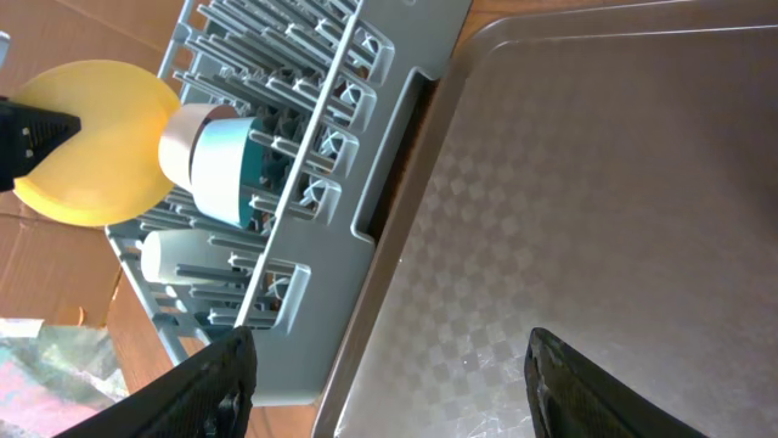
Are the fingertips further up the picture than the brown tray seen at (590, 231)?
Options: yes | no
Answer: no
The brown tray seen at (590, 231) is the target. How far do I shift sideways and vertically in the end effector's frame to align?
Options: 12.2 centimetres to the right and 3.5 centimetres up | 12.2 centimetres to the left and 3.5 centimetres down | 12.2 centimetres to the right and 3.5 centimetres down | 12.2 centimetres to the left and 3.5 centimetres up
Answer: 12.2 centimetres to the right and 3.5 centimetres down
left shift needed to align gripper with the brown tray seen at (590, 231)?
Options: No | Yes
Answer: No
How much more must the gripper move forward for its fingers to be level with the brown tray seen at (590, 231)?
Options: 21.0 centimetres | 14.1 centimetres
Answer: 14.1 centimetres
